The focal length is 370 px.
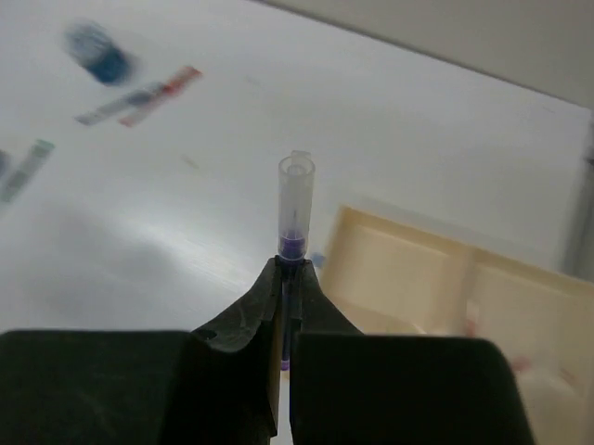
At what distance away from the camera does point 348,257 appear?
51.1 centimetres

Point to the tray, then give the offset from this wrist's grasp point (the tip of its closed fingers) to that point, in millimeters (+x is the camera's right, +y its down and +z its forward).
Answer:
(408, 269), offset (149, 49, 354)

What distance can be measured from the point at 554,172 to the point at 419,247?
233 millimetres

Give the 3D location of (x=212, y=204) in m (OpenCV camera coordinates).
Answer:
(-0.138, -0.023, 0.539)

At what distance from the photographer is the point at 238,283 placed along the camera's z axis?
51.1cm

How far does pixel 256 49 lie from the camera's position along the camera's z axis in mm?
595

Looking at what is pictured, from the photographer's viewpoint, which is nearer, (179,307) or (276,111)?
(179,307)

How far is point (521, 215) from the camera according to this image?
51.8 centimetres

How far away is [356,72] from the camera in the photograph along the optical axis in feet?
1.898

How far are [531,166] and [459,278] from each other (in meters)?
0.204

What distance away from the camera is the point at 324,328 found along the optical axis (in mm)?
80

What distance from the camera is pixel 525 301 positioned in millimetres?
487

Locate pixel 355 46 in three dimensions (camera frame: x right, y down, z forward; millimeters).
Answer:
(82, -282, 589)

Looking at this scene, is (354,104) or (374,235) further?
(354,104)

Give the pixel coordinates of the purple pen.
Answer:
[295, 212]

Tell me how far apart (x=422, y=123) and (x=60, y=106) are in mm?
579

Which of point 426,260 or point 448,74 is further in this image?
point 448,74

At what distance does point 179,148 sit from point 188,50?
17.6cm

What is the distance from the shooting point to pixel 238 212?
1.752ft
